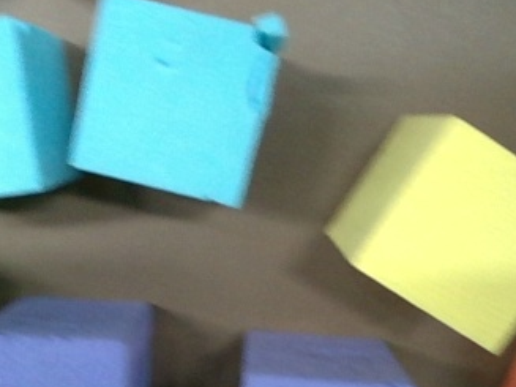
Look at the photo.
For the light blue block at (177,84), the width is 0.061 m.
The camera sees the light blue block at (177,84) at a depth of 0.201 m.
The purple block at (59,368) sits 0.221 m from the camera.
